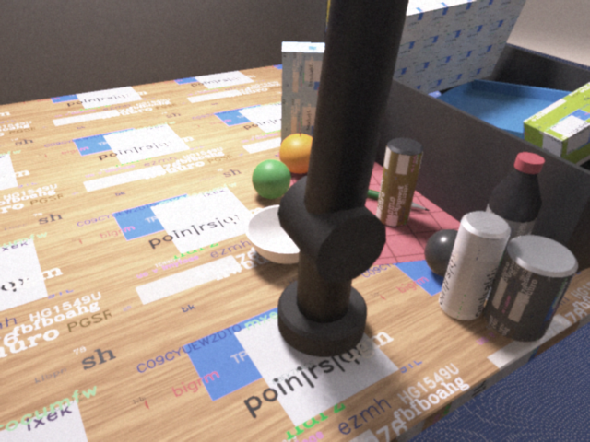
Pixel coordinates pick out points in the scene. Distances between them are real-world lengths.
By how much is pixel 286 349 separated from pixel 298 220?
6.50 inches

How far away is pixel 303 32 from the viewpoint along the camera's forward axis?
1434mm

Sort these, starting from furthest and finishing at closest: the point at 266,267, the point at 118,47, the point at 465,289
the point at 118,47 → the point at 266,267 → the point at 465,289

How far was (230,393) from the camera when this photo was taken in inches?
19.35

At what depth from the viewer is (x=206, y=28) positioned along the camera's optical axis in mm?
1271

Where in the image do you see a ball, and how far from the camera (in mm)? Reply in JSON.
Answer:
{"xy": [271, 179], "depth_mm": 764}

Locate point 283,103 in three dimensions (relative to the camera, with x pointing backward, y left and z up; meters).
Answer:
(-0.866, 0.021, 0.216)

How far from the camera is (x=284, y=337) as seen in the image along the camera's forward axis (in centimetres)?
54.6

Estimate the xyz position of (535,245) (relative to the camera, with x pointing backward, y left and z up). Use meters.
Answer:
(-0.540, -0.275, -0.028)

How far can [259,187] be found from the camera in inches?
30.51

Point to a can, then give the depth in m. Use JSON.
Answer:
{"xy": [398, 181], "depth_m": 0.700}

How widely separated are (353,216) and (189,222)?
37.6 cm

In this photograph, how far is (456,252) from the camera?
551mm

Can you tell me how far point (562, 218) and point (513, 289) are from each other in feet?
0.475

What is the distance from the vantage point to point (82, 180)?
836 millimetres

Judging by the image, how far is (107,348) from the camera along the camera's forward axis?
0.534 meters

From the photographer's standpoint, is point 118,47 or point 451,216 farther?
point 118,47

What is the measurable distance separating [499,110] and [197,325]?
2.371ft

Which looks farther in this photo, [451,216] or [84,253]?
[451,216]
